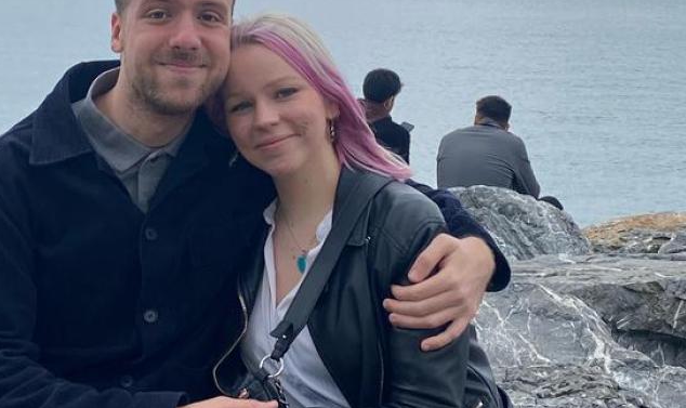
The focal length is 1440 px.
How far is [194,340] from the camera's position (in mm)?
3669

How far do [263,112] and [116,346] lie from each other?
0.70 m

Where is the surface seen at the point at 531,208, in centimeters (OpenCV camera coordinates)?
(132, 3, 1023)

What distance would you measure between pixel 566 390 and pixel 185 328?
2039mm

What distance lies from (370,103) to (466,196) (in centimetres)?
230

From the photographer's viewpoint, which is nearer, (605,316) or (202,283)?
(202,283)

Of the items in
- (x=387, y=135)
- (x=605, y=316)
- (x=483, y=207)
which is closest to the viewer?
(x=605, y=316)

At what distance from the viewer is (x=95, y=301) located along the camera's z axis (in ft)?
11.8

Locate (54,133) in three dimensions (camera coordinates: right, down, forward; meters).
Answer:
(-0.73, -0.18, 3.62)

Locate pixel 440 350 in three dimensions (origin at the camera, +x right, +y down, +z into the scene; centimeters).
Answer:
(23, 34, 344)

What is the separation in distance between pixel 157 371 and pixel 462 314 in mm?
783

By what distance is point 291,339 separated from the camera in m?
3.51

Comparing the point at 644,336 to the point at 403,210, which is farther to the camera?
the point at 644,336

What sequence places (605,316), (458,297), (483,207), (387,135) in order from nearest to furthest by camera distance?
(458,297), (605,316), (483,207), (387,135)

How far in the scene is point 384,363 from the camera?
3.49m

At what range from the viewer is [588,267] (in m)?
8.22

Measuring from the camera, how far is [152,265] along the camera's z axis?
3.58 m

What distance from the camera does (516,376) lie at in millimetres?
5437

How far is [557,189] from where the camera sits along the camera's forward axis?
26.8 metres

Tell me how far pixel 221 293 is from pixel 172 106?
19.5 inches

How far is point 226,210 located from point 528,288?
130 inches

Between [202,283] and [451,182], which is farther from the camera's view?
[451,182]

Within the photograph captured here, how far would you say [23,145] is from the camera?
3616 millimetres
